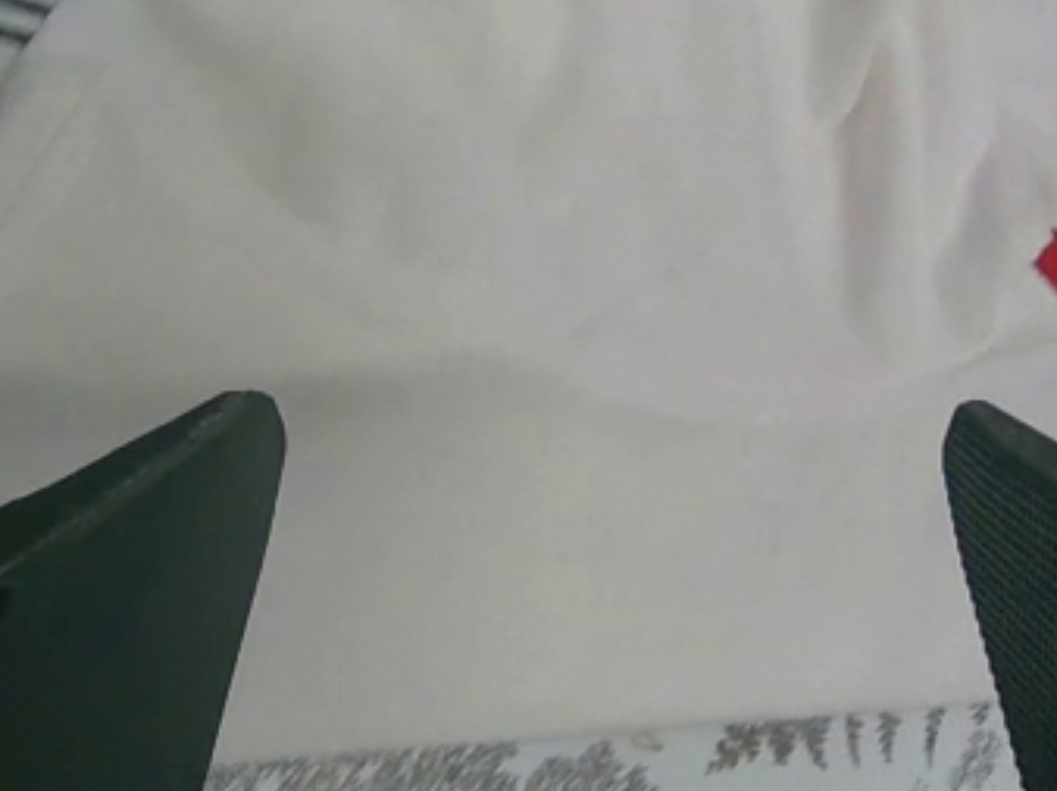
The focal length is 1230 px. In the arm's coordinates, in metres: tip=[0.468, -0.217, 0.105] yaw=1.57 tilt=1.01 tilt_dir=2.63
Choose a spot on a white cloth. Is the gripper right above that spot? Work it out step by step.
White cloth: at (564, 98)
Going straight down, the gripper lands at: (299, 354)
Error right in the image ≈ 0.056 m
Error up in the image ≈ 0.049 m
Image right, in the arm's axes = (cos(yaw), sin(yaw)) = (cos(1.57), sin(1.57)) = (0.001, 1.000)
Image up, in the arm's axes = (-sin(yaw), cos(yaw)) = (-1.000, 0.001)
Move = error right · image right + error up · image up = 0.056 · (0.001, 1.000) + 0.049 · (-1.000, 0.001) = (-0.049, 0.056) m
Goal = tip + move = (0.468, -0.217) + (-0.049, 0.056) = (0.419, -0.161) m
Distance to move = √((-0.049)² + 0.056²) = 0.074 m
Lined up (within 0.02 m)? 0.074 ≥ 0.02, so no
